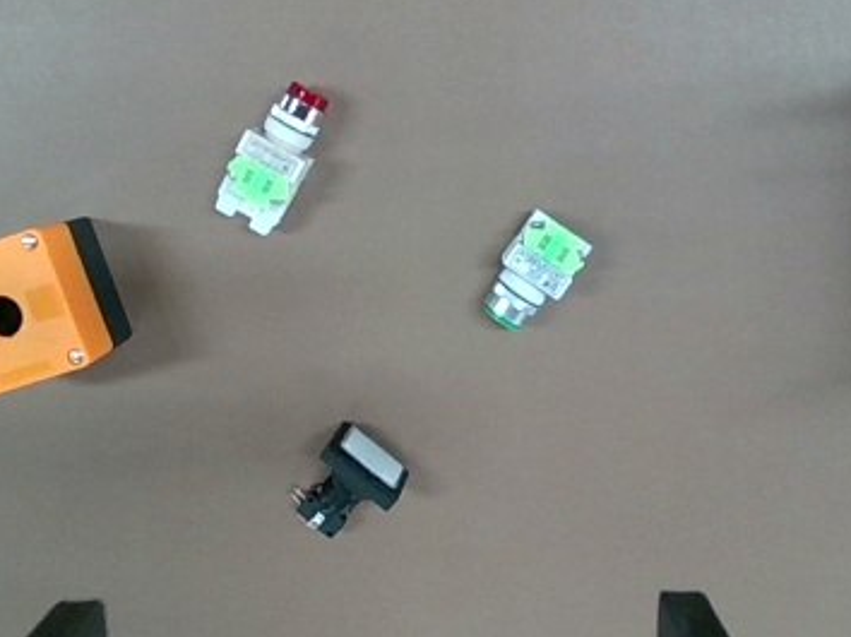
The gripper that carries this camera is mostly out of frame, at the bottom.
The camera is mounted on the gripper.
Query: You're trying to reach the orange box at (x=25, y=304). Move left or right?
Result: Left
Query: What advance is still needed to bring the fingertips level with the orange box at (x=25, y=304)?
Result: 12.6 in
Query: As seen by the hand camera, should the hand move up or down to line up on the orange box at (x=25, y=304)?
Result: Up
